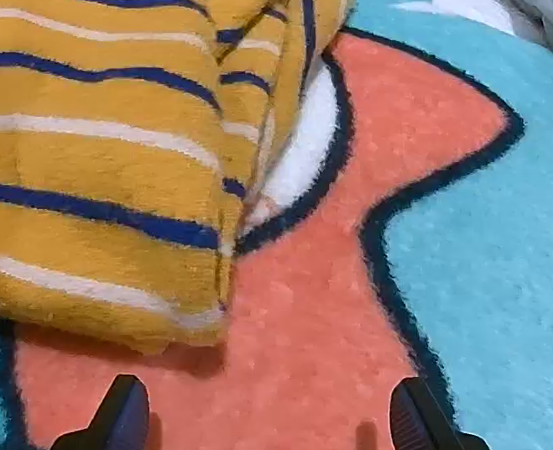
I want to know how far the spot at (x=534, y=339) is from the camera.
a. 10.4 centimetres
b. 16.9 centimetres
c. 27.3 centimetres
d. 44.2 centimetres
b.
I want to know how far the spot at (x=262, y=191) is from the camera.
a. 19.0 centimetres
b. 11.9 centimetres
a.
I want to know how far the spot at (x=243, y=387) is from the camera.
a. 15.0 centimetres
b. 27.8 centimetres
a.
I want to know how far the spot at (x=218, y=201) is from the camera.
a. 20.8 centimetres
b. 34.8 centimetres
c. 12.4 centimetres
c.
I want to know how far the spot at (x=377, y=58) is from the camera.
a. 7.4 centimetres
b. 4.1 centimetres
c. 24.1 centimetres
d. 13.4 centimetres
c.
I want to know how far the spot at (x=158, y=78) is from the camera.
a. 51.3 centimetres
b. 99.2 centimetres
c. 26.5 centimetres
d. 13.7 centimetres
d.
